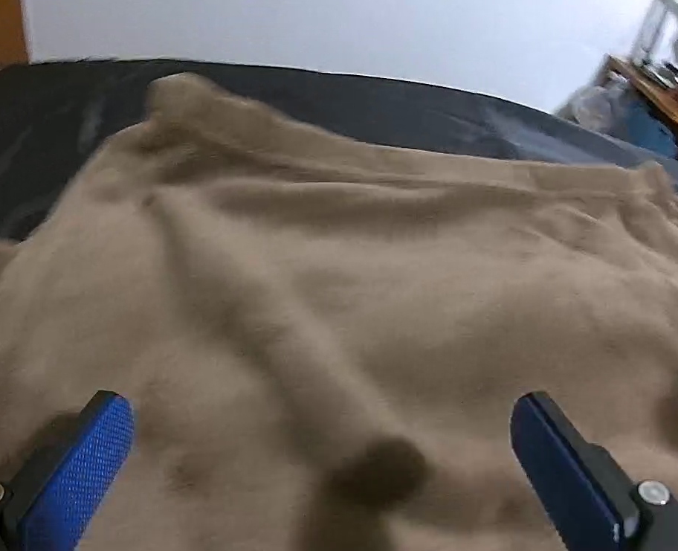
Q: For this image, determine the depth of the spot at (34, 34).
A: 134.7 centimetres
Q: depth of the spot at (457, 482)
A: 14.3 centimetres
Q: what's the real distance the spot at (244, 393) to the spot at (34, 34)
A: 194.9 centimetres
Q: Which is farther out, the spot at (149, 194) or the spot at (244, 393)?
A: the spot at (149, 194)
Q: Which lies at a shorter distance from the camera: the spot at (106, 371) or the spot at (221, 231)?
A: the spot at (106, 371)
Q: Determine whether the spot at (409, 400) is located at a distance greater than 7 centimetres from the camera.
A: yes
